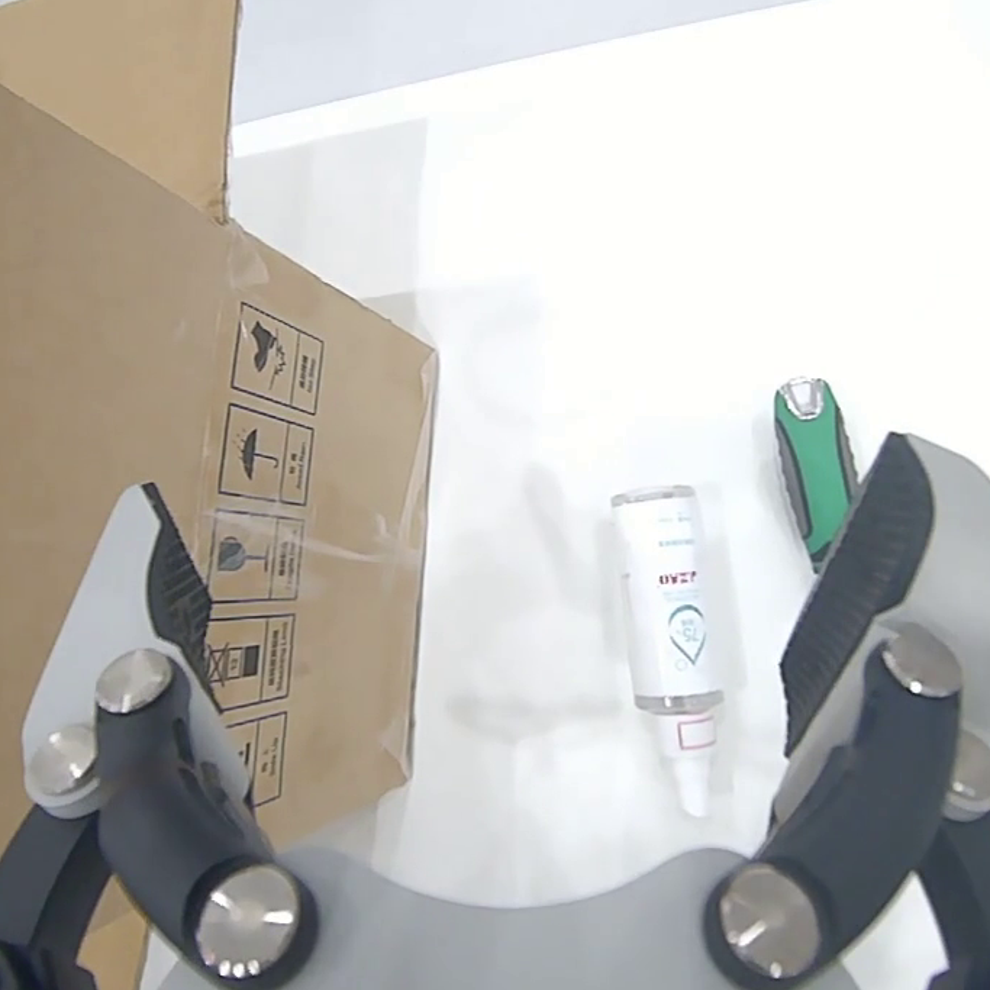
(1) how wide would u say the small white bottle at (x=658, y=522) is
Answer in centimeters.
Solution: 3.4 cm
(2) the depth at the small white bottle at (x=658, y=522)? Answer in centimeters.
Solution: 31.0 cm
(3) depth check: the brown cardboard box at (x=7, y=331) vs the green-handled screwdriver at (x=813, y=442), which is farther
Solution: the green-handled screwdriver
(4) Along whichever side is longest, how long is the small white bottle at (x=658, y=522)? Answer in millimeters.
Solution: 139 mm
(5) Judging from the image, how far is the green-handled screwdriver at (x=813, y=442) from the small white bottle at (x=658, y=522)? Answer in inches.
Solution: 2.9 in
